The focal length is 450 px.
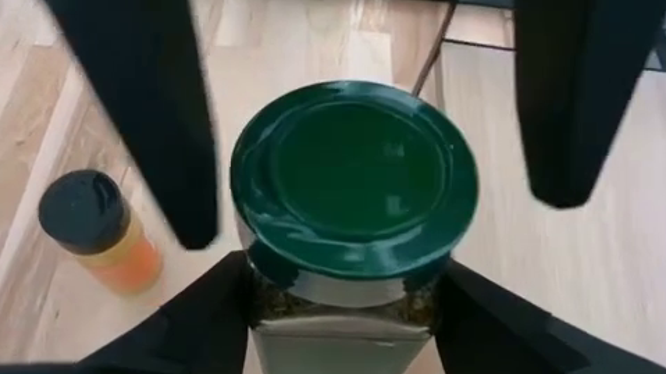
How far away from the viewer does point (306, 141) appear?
0.08m

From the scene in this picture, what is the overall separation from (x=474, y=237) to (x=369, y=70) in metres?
0.28

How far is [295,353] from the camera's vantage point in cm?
9.9

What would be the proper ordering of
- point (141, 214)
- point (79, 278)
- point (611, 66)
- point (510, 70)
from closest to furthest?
point (611, 66)
point (510, 70)
point (79, 278)
point (141, 214)

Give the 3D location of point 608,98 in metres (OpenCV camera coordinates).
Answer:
(0.037, -0.012, 0.063)

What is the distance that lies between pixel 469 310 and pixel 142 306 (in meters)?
0.30

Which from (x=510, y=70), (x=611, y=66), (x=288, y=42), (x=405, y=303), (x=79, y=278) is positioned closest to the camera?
(x=611, y=66)

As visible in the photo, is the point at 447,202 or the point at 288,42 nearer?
the point at 447,202

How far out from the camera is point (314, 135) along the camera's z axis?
84 mm

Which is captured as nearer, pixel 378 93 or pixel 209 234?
pixel 209 234

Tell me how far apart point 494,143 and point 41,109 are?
0.38 metres

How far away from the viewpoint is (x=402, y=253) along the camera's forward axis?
0.07m

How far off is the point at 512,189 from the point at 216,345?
0.20 metres

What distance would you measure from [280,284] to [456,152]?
4.0cm

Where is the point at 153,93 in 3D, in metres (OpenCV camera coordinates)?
(-0.025, -0.013, 0.061)

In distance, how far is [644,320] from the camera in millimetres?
215

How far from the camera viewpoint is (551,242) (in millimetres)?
228

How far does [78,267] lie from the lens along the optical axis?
1.082 ft

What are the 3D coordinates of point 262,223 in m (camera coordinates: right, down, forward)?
(-0.012, 0.006, 0.074)

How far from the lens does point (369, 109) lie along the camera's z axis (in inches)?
3.48

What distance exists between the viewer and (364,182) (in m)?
0.08

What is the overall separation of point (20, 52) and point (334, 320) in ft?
1.55

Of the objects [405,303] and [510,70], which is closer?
[405,303]
